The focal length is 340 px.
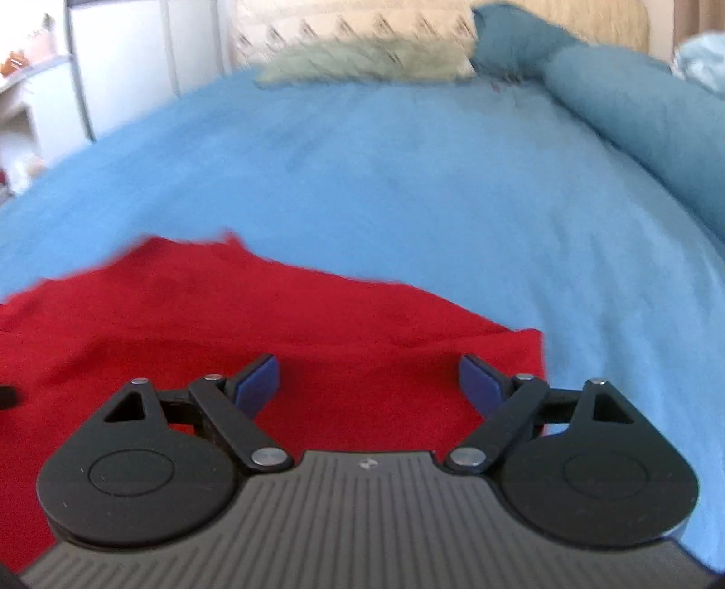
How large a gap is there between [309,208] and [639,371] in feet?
0.97

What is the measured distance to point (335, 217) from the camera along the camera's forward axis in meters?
0.29

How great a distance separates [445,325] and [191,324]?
0.13 meters

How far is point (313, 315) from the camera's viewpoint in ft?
0.53

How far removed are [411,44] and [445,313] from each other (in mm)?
1222

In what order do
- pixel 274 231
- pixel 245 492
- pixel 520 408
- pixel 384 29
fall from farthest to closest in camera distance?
pixel 384 29 > pixel 274 231 > pixel 520 408 > pixel 245 492

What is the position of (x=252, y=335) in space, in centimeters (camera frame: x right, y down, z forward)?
(-5.4, 2.2, 15.1)

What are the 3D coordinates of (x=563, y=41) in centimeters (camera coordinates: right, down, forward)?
(68.2, -86.0, 78.6)

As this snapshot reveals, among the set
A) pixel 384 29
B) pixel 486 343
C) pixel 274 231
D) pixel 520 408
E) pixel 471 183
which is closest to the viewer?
pixel 520 408

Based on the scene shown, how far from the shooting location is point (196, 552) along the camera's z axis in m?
0.03

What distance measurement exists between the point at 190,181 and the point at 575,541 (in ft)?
1.56

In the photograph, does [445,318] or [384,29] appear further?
[384,29]

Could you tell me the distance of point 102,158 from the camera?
1.732 ft

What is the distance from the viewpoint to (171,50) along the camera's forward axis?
91.8cm

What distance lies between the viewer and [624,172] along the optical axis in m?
0.37

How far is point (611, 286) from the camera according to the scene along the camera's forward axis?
0.20m

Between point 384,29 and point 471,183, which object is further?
point 384,29

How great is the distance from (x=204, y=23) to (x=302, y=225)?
153.9 cm

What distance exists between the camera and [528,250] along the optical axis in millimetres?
244

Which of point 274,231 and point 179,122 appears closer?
point 274,231

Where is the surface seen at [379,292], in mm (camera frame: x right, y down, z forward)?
(6, 2, 168)

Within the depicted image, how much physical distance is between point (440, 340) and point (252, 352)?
0.277 ft

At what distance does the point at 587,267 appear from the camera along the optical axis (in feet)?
0.74
